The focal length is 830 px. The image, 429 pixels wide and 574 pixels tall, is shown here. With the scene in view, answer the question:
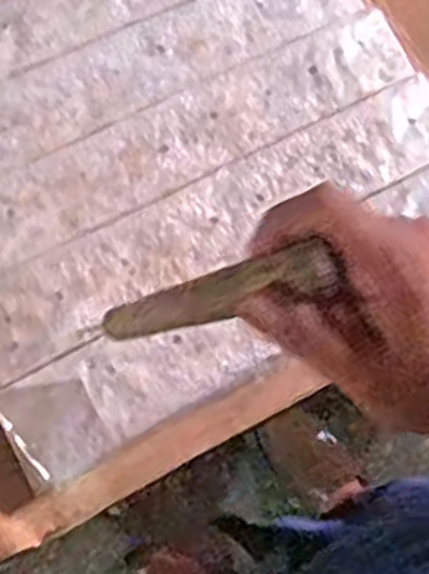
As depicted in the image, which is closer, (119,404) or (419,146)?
(119,404)

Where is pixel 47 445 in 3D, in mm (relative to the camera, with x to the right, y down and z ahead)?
(-102, 96, 514)

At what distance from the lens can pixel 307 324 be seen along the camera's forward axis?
33.3 centimetres

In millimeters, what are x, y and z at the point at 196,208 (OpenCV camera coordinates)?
(-12, -53, 556)

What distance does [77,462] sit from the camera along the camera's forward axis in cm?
51.1

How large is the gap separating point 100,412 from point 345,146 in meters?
0.25

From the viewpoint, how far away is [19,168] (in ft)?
1.81

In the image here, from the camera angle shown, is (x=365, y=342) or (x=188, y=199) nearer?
(x=365, y=342)

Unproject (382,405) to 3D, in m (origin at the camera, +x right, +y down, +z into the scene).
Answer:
(0.067, 0.047, 0.339)

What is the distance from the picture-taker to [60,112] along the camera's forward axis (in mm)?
565

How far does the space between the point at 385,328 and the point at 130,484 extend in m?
0.27

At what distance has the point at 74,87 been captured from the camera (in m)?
0.57

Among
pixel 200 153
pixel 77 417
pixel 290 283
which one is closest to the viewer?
pixel 290 283

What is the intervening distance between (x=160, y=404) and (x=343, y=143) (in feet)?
0.72

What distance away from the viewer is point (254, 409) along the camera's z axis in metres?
0.56

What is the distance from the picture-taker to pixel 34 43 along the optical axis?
1.892 ft

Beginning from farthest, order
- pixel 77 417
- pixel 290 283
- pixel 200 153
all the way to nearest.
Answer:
pixel 200 153 → pixel 77 417 → pixel 290 283

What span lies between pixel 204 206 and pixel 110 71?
0.390ft

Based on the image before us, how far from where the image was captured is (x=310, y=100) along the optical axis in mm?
588

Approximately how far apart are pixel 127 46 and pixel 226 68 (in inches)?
2.87

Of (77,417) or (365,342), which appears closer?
(365,342)

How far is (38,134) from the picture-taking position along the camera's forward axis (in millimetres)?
558

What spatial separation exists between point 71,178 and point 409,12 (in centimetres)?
32.0
